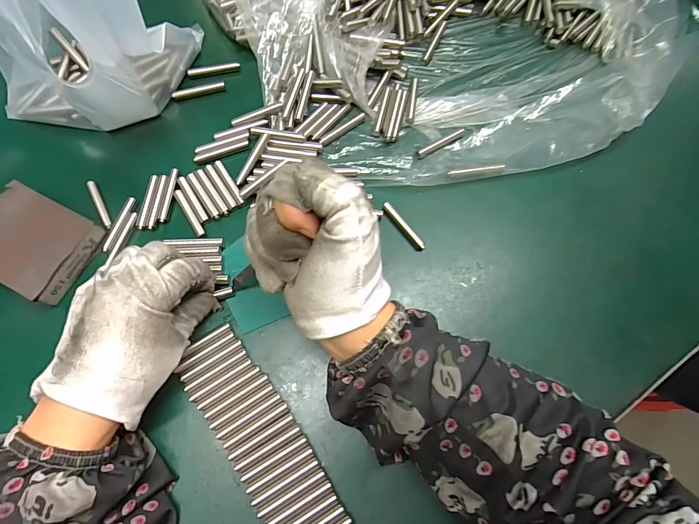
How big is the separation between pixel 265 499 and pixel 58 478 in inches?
4.55

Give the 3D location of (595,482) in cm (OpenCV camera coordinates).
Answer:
(12.0, 10.8, 18.8)

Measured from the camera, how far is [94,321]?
0.226 m

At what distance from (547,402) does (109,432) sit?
0.804 feet

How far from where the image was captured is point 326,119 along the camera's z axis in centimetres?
34.3

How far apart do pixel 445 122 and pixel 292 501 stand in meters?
0.317

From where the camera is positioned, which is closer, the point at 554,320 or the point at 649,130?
the point at 554,320

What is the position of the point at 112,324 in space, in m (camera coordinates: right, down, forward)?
(-0.137, 0.036, 0.223)

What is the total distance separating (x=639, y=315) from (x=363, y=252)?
9.81 inches

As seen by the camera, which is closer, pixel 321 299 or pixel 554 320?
pixel 321 299

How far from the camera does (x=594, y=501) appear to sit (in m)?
0.186

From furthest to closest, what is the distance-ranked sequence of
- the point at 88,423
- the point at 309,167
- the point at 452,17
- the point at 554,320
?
the point at 452,17
the point at 554,320
the point at 88,423
the point at 309,167

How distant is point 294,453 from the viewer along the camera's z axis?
0.255m

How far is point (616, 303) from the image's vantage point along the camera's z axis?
30.0 cm

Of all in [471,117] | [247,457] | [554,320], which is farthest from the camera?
[471,117]

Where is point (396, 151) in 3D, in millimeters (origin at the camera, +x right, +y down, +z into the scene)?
(41, -97, 336)

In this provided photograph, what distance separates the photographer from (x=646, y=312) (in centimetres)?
29.7

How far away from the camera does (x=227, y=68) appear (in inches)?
14.49

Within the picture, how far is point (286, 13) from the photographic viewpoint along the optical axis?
0.341m

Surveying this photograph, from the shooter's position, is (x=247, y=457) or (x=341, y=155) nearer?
(x=247, y=457)

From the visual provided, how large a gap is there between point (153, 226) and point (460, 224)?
25.1 centimetres

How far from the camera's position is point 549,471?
7.58 inches

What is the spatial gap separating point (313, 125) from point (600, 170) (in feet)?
0.826
